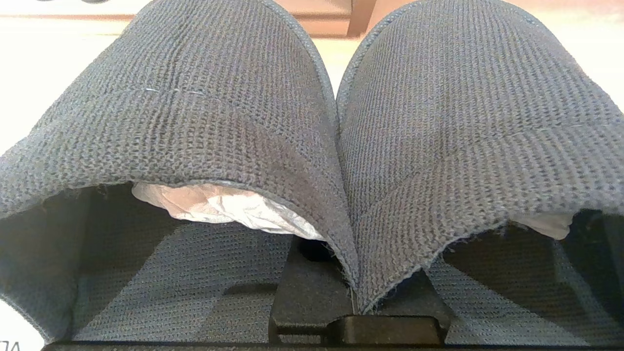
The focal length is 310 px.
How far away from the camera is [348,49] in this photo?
606 mm

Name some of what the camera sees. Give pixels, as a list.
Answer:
- dark grey slippers [234,107]

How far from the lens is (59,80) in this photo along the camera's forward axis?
613mm
